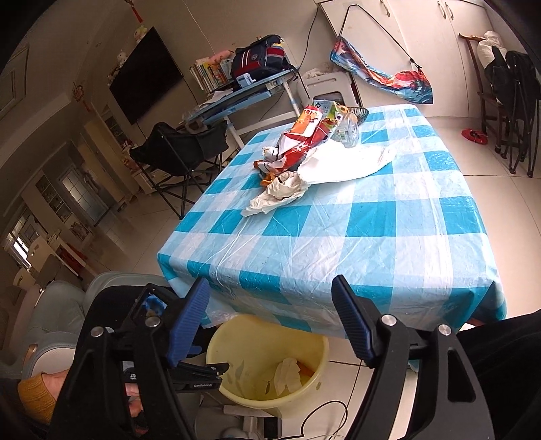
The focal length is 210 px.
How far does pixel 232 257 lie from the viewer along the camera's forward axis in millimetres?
260

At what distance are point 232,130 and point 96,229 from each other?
391.5cm

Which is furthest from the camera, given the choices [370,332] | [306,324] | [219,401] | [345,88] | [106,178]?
[106,178]

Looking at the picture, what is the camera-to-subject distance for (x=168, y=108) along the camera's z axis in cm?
179.5

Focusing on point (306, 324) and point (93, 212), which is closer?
point (306, 324)

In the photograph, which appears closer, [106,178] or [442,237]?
[442,237]

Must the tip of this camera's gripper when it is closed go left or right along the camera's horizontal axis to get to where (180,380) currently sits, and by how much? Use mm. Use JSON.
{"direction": "left", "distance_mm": 94}

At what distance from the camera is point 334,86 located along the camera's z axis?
104.0cm

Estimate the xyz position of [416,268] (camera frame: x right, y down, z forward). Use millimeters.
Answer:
(124, 36, 143)

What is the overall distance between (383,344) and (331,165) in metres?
0.233

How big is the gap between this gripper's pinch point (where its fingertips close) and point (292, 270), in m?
0.079

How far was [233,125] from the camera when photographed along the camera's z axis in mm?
1710

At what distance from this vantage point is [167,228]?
4.973 ft

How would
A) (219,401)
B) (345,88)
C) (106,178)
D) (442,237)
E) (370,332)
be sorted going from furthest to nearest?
(106,178), (345,88), (219,401), (442,237), (370,332)

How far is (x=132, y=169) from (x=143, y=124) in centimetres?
62.2

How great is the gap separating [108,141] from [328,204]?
411.0 cm

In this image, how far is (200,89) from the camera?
5.069 feet

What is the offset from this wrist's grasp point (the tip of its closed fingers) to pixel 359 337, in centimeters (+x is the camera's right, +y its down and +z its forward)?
(3.5, 0.8, -5.9)

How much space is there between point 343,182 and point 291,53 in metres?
1.458

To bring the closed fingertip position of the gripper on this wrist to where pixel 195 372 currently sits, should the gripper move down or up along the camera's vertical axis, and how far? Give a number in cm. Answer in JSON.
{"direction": "down", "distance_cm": 13.9}

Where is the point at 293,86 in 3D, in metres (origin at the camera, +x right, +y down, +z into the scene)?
(0.157, -0.956, 1.180)

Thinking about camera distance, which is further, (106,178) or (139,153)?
(106,178)

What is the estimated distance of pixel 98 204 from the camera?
11.674 feet

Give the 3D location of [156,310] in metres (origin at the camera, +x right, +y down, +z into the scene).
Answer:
(-0.125, 0.091, 0.188)

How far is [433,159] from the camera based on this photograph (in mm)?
218

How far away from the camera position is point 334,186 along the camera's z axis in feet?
0.915

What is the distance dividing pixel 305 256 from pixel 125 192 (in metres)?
4.538
